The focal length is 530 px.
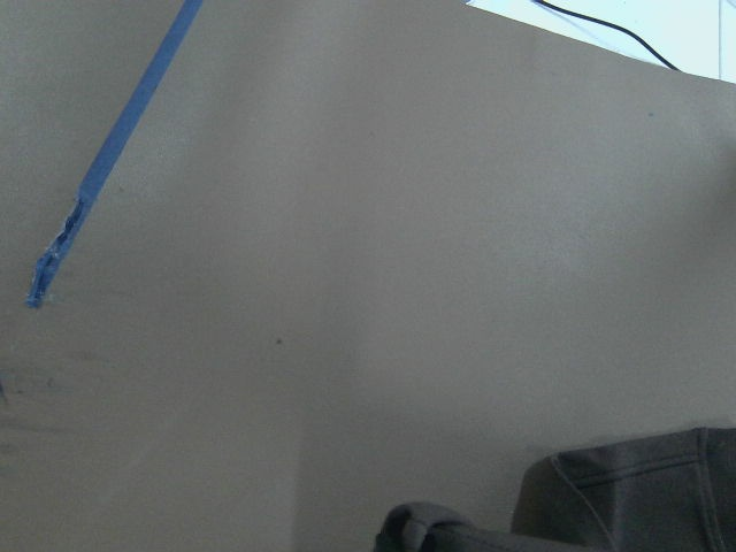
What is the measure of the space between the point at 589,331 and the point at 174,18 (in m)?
0.28

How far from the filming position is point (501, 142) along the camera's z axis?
303mm

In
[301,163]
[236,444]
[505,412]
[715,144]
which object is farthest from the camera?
[715,144]

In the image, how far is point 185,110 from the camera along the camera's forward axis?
0.28 m

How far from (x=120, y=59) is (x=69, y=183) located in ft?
0.26

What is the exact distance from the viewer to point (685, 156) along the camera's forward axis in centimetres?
31.7

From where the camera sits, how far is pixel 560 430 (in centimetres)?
24.8

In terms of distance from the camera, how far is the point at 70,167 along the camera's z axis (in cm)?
26.2

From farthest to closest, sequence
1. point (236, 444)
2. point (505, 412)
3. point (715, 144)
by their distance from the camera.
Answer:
point (715, 144) → point (505, 412) → point (236, 444)

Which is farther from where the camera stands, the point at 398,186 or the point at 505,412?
the point at 398,186

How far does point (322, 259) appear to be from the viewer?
263 mm

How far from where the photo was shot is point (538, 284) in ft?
0.90

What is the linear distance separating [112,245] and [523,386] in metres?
0.20

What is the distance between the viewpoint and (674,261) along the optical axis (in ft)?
0.95

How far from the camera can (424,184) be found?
0.29 m

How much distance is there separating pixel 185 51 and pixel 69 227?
0.387 feet

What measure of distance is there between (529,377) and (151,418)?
171 mm

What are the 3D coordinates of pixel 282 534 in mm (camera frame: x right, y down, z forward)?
(-35, 104, 217)

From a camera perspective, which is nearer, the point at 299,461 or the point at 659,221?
the point at 299,461

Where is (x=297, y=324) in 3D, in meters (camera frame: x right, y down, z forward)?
(-0.033, 0.021, 0.249)

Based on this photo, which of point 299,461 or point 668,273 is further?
point 668,273

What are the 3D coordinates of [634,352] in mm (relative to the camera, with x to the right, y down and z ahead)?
(133, 37, 267)

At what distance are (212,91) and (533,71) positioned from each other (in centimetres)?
18.9
